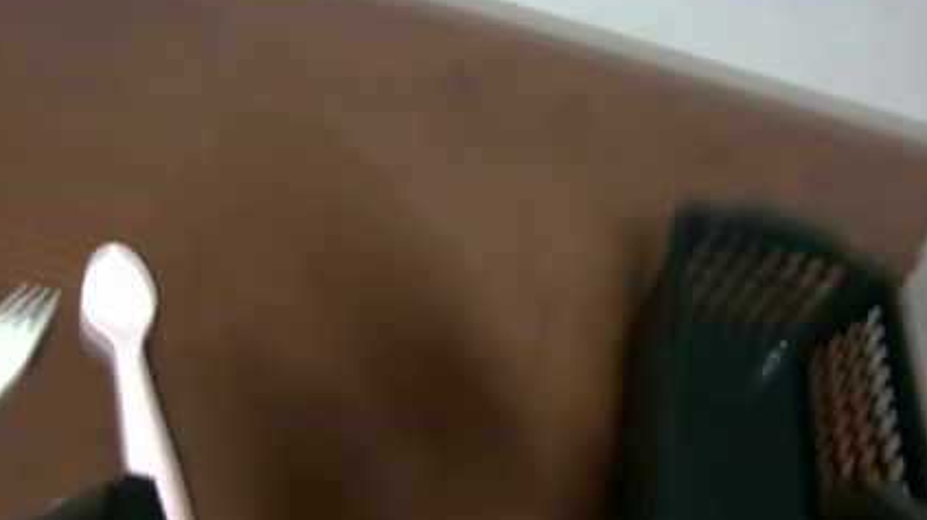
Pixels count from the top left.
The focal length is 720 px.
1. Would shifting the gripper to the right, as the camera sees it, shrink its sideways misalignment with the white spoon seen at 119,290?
no
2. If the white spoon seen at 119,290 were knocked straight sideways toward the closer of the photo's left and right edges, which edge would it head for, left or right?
left
